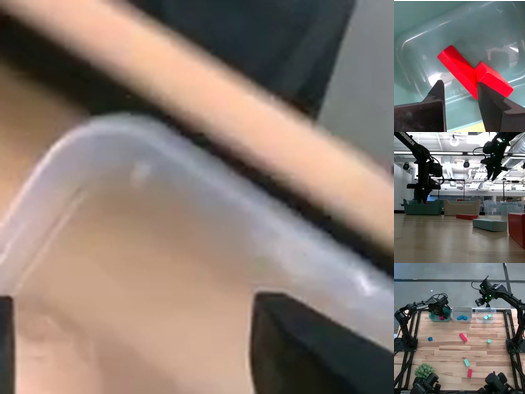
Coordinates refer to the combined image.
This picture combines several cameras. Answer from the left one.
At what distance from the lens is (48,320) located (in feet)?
1.030

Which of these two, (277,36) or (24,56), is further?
(277,36)

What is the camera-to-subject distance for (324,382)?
8.4 centimetres

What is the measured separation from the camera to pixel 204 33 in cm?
68.2

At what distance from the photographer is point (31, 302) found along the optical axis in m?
0.313

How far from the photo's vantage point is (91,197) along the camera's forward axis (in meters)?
0.317

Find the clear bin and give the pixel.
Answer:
(76, 164)

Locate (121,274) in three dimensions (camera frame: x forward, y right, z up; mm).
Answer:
(317, -30, -30)

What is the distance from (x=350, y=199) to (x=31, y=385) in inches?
5.58

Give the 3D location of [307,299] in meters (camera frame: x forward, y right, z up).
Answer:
(0.324, 0.041, -0.039)

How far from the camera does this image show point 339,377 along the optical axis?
82 millimetres

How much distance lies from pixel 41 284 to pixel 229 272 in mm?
73

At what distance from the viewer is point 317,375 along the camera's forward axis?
3.37 inches

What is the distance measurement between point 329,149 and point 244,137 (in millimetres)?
35

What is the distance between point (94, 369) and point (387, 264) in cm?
11.7

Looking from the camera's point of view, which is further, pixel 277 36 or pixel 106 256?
pixel 277 36

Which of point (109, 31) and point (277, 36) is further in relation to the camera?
point (277, 36)

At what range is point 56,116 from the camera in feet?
1.035
